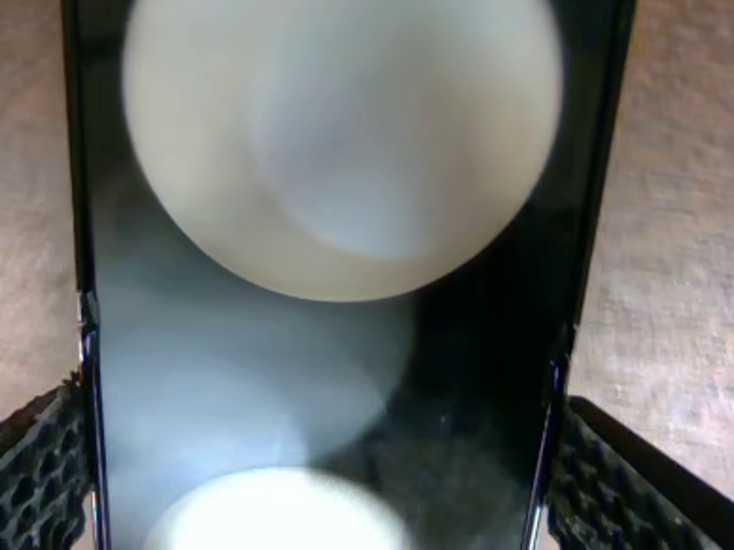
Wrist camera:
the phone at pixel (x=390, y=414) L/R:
right
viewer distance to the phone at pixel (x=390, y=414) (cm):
9.9
